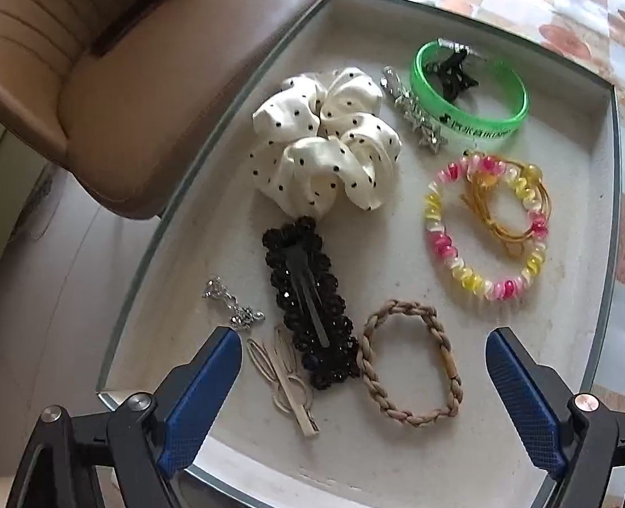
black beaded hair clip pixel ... (309, 297)
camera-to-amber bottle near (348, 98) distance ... amber bottle not visible
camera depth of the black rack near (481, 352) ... no black rack in this image
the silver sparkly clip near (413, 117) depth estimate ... 0.18 meters
